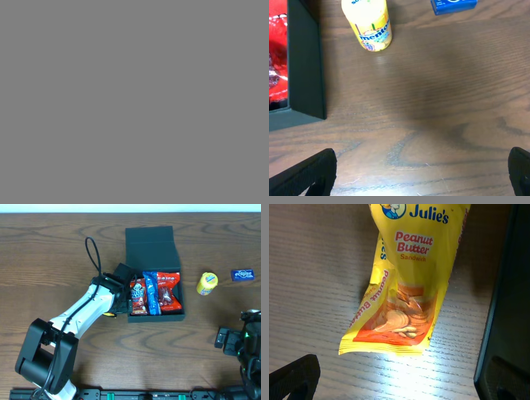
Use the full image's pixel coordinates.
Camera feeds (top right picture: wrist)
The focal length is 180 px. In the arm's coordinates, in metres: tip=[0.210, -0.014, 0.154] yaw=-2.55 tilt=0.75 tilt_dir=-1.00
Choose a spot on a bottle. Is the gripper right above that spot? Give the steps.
Bottle: pixel (369, 24)
Spot straight below the gripper: (417, 158)
Offset right in the image ≈ -0.065 m
Offset up in the image ≈ 0.165 m
Image right, in the arm's axes = (cos(yaw), sin(yaw)) = (cos(-2.55), sin(-2.55)) = (-0.830, -0.558)
Image up, in the arm's axes = (-sin(yaw), cos(yaw)) = (0.558, -0.830)
Move = offset right × image right + offset up × image up = -0.065 × (-0.830, -0.558) + 0.165 × (0.558, -0.830) = (0.146, -0.101) m
Target = tip + move = (0.210, -0.014) + (0.146, -0.101) = (0.356, -0.115) m
Length of the move = √(0.146² + (-0.101)²) = 0.178 m
Lined up (within 0.02 m)? 0.178 ≥ 0.02, so no
